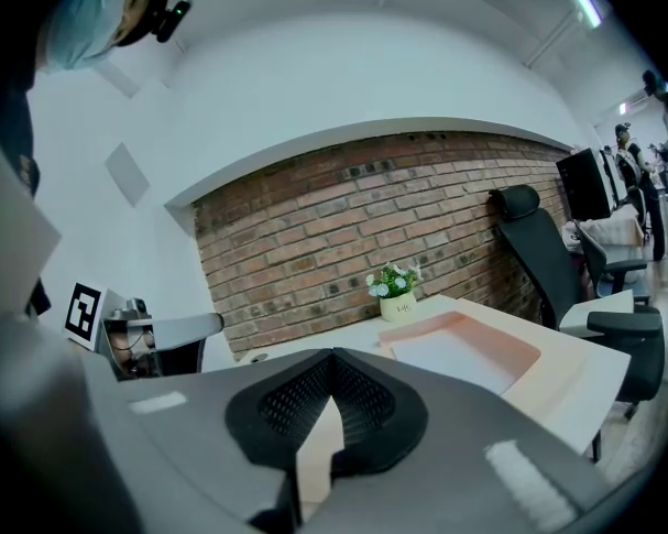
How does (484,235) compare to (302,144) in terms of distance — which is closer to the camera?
(302,144)

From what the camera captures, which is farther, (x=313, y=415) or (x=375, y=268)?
(x=375, y=268)

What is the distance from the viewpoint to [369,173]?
600 mm

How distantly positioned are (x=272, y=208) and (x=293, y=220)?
0.329ft

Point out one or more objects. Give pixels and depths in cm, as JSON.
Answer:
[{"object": "brick wall", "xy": [418, 225], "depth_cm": 60.1}]

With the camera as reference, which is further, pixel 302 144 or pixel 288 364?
pixel 302 144

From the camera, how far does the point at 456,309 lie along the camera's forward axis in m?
0.32

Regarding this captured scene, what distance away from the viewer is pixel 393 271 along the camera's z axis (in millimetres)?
519

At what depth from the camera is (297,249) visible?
60.5 centimetres

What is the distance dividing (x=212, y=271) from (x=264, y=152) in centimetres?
50.8

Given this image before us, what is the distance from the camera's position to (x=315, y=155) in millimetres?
598

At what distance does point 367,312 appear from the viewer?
0.60 m

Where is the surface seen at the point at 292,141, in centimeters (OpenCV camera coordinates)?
(-13.7, -41.5, 46.5)

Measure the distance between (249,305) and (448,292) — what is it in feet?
2.64

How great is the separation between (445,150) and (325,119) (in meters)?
0.57

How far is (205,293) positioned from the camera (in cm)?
58.4

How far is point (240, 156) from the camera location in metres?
0.46

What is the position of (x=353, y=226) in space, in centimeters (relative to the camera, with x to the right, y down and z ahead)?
(7.3, -15.1, 60.4)
